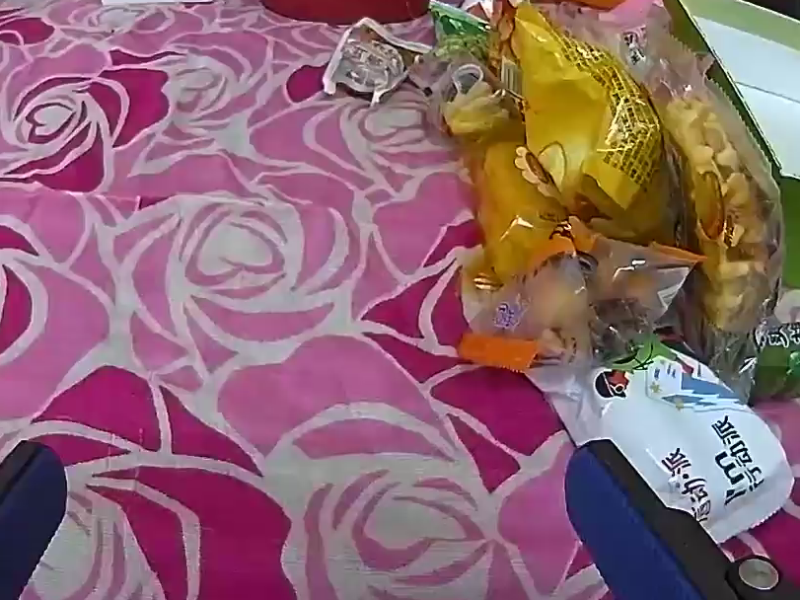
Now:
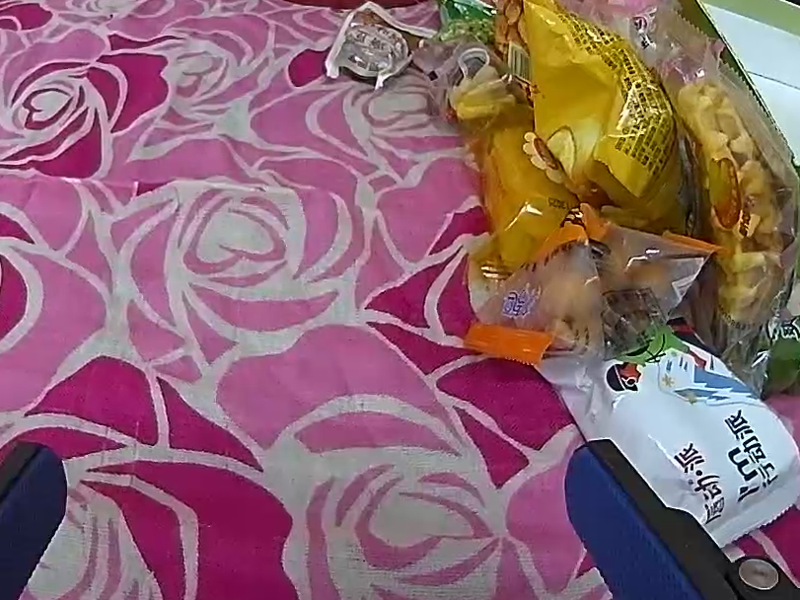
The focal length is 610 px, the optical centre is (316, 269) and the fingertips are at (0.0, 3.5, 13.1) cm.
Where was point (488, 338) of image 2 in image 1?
[480, 348]
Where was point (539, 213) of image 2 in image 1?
[529, 226]
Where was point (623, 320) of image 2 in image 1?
[611, 329]
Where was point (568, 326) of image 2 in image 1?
[557, 335]
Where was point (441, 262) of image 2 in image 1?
[435, 273]
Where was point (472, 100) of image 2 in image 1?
[466, 115]
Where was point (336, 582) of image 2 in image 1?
[334, 583]
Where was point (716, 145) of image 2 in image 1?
[702, 158]
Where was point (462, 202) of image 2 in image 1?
[455, 216]
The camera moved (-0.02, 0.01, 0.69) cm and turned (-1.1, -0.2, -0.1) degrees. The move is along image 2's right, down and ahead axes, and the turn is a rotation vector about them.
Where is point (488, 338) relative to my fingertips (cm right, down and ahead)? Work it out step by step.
In image 1: (480, 348)
Lens distortion: small
Without the rotation = (480, 348) rotated by (1.1, 0.2, 0.1) degrees = (482, 336)
Disparity in x = 482 − 488 = -6 px, too small to triangulate
Depth ≈ 19.5 cm
Right of the camera ≈ 5.7 cm
Down from the camera ≈ 2.3 cm
Offset = (right, down, depth) − fingertips = (5.7, 2.3, 19.5) − (0.0, 3.5, 13.1) = (5.7, -1.2, 6.4) cm
Between the fingers? no
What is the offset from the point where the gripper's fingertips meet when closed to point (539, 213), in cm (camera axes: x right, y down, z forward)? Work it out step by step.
In image 1: (529, 226)
Lens distortion: small
Without the rotation = (529, 226) rotated by (1.1, 0.2, 0.1) degrees = (532, 215)
Disparity in x = 532 − 539 = -7 px, too small to triangulate
Depth ≈ 21.1 cm
Right of the camera ≈ 8.1 cm
Down from the camera ≈ -2.0 cm
Offset = (right, down, depth) − fingertips = (8.1, -2.0, 21.1) − (0.0, 3.5, 13.1) = (8.1, -5.5, 8.0) cm
Between the fingers? no
